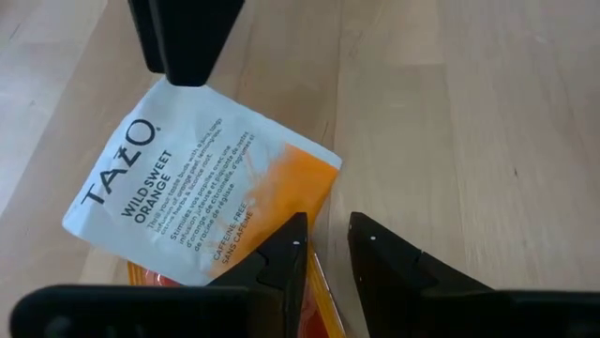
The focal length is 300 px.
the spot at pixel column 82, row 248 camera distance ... 114 millimetres
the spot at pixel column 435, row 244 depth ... 101 millimetres
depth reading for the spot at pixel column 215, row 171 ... 102 millimetres
